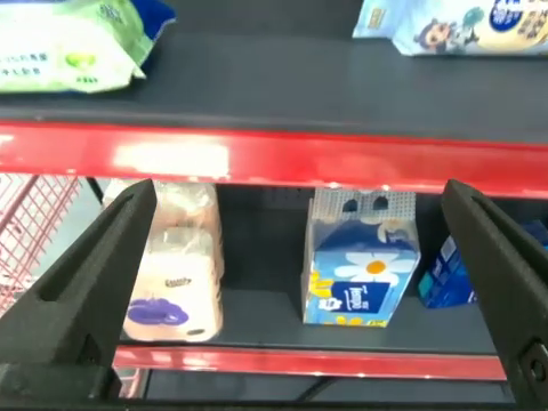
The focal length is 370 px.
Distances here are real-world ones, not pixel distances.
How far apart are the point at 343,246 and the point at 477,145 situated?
0.223 meters

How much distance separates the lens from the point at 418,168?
270 millimetres

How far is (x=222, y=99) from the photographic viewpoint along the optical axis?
0.280 meters

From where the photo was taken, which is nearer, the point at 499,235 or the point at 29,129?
the point at 499,235

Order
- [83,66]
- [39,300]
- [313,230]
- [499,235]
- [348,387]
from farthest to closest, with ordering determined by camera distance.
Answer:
[348,387] → [313,230] → [83,66] → [499,235] → [39,300]

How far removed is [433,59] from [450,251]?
309 mm

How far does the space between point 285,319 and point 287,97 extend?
0.417 meters

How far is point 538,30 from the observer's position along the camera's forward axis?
32.4cm

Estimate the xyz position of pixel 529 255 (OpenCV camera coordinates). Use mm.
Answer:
(63, 12, 94)

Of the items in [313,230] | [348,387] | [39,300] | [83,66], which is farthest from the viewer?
[348,387]

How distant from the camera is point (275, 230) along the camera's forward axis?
2.360ft

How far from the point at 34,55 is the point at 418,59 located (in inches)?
11.94

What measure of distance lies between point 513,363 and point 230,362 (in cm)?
55.1

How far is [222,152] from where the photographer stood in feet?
0.858

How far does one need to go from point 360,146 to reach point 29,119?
0.769 feet

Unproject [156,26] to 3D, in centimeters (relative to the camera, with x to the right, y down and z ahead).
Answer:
(-10.1, -15.3, 31.9)

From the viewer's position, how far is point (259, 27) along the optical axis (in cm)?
36.7

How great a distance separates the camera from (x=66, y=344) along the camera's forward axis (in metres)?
0.069

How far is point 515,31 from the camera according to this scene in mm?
322

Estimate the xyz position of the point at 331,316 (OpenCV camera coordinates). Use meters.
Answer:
(0.088, 0.170, 0.574)

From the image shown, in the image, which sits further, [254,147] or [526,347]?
[254,147]

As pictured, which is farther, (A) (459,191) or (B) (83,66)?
(B) (83,66)

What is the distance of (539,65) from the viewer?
34.3 cm
